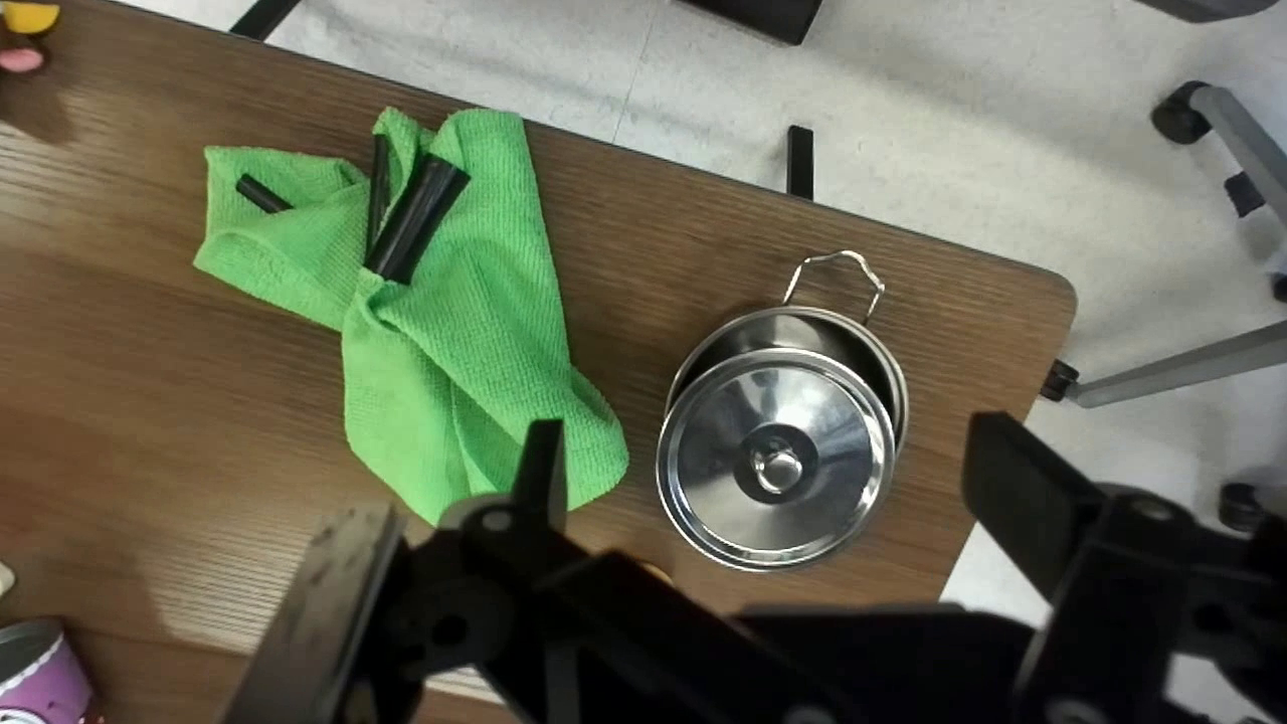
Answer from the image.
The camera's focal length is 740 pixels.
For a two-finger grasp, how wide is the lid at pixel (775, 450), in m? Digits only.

0.099

